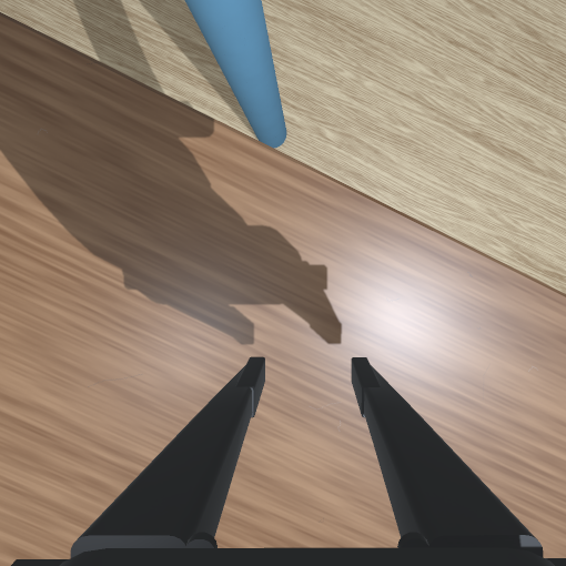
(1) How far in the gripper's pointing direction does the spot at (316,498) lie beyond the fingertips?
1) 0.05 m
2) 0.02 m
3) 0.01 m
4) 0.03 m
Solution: 4
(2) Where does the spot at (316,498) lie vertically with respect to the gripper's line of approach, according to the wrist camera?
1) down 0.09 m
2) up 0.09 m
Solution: 1
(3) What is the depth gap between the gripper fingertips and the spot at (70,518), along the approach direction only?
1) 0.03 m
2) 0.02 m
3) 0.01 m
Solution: 1
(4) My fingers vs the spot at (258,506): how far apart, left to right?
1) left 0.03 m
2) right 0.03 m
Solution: 1
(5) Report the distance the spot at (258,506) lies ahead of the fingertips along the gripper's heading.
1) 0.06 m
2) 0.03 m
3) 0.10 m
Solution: 2
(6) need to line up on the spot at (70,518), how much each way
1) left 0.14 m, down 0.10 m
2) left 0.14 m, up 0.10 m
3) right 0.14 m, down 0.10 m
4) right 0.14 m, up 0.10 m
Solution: 1
